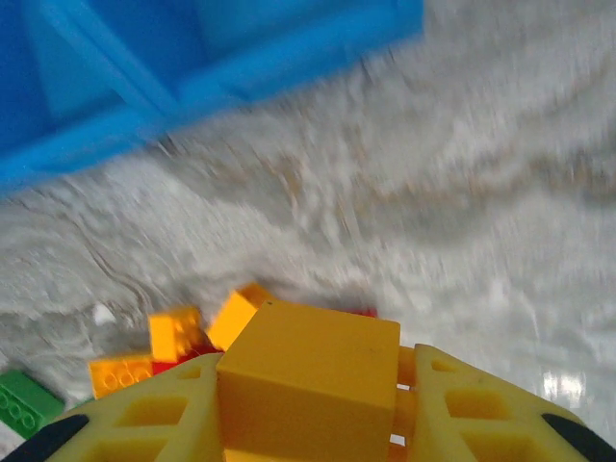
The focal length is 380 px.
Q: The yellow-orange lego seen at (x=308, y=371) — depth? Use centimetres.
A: ~7.9 cm
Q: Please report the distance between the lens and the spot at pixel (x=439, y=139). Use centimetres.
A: ~23.2 cm
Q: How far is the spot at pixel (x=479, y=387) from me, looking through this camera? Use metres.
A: ~0.071 m
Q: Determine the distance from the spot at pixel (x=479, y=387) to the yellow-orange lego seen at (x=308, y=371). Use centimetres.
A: ~3.3 cm
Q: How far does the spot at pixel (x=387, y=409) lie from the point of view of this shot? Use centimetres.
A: ~7.1 cm
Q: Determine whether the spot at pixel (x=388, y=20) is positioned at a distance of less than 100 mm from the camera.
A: Nope
